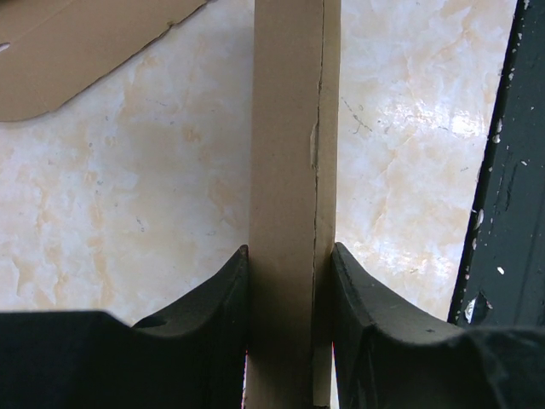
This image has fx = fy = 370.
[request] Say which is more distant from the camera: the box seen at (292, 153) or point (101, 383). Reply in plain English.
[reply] That would be the box seen at (292, 153).
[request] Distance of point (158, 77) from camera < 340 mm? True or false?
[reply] True.
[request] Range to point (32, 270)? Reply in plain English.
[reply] I'd say 272 mm.
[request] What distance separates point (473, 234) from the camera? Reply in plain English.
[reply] Around 254 mm.
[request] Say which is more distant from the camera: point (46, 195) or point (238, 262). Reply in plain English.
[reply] I think point (46, 195).
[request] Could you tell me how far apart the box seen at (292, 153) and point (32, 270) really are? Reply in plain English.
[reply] Roughly 244 mm in a straight line.
